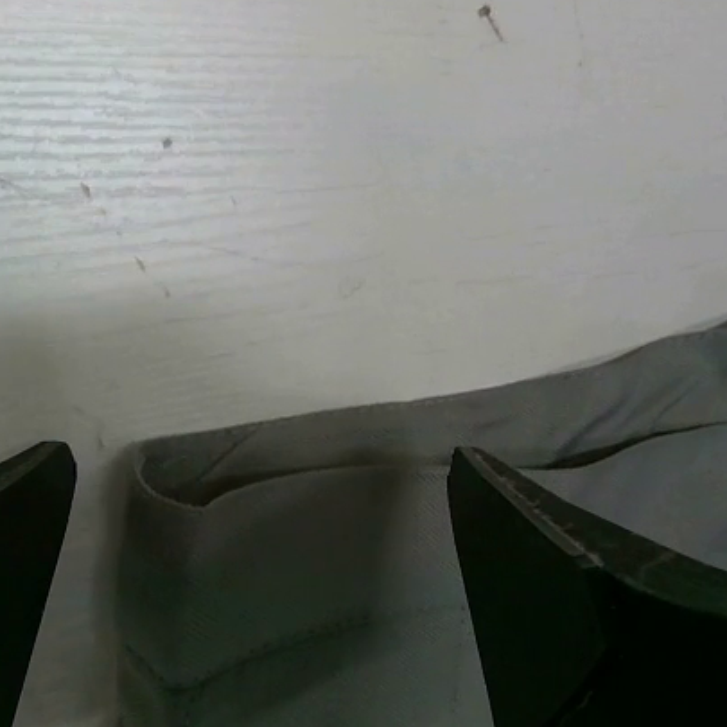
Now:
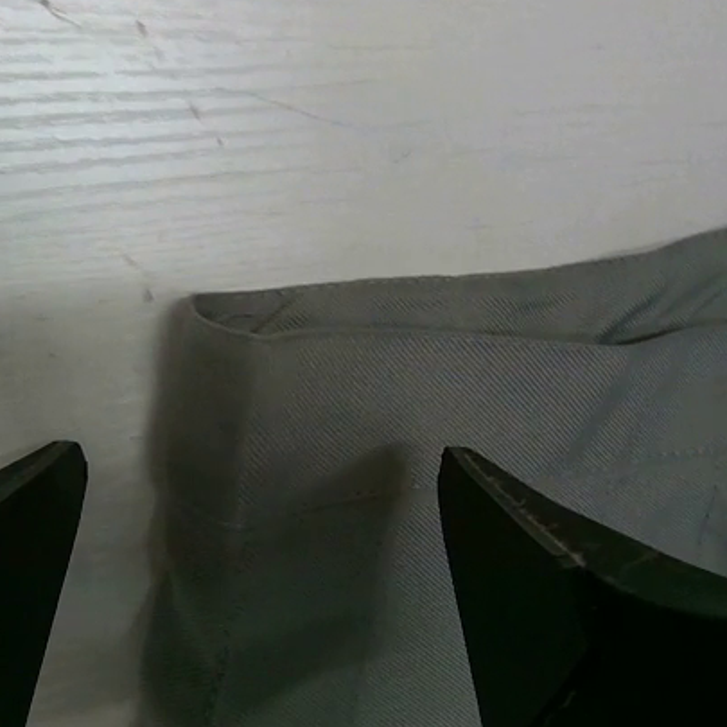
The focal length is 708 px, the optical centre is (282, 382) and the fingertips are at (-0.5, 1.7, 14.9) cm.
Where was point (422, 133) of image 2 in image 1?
[371, 266]
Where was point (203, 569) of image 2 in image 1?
[151, 725]
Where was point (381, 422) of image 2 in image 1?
[336, 560]
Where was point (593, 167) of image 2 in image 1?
[546, 285]
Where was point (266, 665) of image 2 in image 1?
out of view
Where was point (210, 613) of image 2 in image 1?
out of view
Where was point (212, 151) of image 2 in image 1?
[159, 301]
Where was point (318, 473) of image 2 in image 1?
[268, 616]
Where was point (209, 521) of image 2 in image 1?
[155, 679]
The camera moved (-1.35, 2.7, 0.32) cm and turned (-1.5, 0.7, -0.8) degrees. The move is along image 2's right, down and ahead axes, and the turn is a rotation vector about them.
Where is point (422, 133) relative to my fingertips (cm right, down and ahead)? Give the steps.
Same point in image 1: (371, 266)
Lens distortion: small
Without the rotation = (371, 266) rotated by (1.5, -0.7, 0.8) degrees = (364, 248)
Shift in y = 248 − 133 = 115 px
Pixels from centre = 248 − 382 = -134 px
Depth = (focal length × move down − pixels from centre × move ahead) ÷ shift = (708 × 2.7 − (-134) × 0.32) ÷ 115 = (1911.6 − (-42.88)) ÷ 115 = 1954.48 ÷ 115 = 17.0 cm
Right of the camera = (x − centre x) × depth ÷ focal length = (422 − 282) × 17.0 ÷ 708 = 3.4 cm
Down from the camera = (y − centre y) × depth ÷ focal length = (133 − 382) × 17.0 ÷ 708 = -6.0 cm
From the fingertips = (right, down, depth) − fingertips = (3.4, -6.0, 17.0) − (-0.5, 1.7, 14.9) = (3.9, -7.7, 2.1) cm
Between the fingers? no
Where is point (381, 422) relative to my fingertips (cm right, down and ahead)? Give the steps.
Same point in image 1: (336, 560)
Lens distortion: small
Without the rotation = (336, 560) rotated by (1.5, -0.7, 0.8) degrees = (325, 541)
Shift in y = 541 − 422 = 119 px
Pixels from centre = 541 − 382 = 159 px
Depth = (focal length × move down − pixels from centre × move ahead) ÷ shift = (708 × 2.7 − 159 × 0.32) ÷ 119 = (1911.6 − 50.88) ÷ 119 = 1860.72 ÷ 119 = 15.6 cm
Right of the camera = (x − centre x) × depth ÷ focal length = (381 − 282) × 15.6 ÷ 708 = 2.2 cm
Down from the camera = (y − centre y) × depth ÷ focal length = (422 − 382) × 15.6 ÷ 708 = 0.9 cm
From the fingertips = (right, down, depth) − fingertips = (2.2, 0.9, 15.6) − (-0.5, 1.7, 14.9) = (2.7, -0.8, 0.7) cm
Between the fingers? maybe
